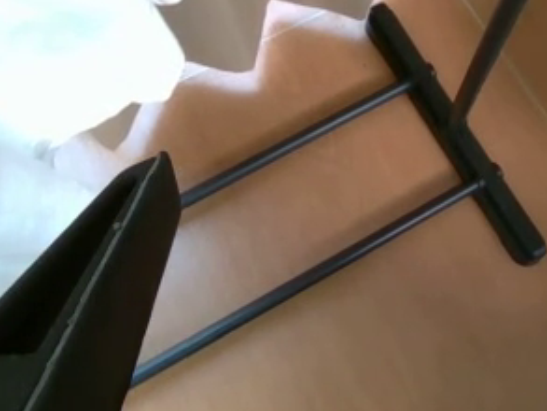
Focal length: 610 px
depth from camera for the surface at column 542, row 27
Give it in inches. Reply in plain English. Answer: Relative to the camera, the surface at column 542, row 27 sits at a depth of 31.7 in.
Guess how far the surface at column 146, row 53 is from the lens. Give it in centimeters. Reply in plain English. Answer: Looking through the camera, the surface at column 146, row 53 is about 44.6 cm away.
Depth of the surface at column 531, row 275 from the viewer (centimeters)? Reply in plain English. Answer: The z-distance from the camera to the surface at column 531, row 275 is 71.2 cm.
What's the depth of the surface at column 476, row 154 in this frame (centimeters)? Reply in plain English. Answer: The distance from the camera to the surface at column 476, row 154 is 72.9 cm.
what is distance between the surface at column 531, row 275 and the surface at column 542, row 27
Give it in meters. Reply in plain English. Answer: A string stretched from the surface at column 531, row 275 to the surface at column 542, row 27 would measure 0.359 m.
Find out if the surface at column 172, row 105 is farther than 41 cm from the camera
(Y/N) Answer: Y
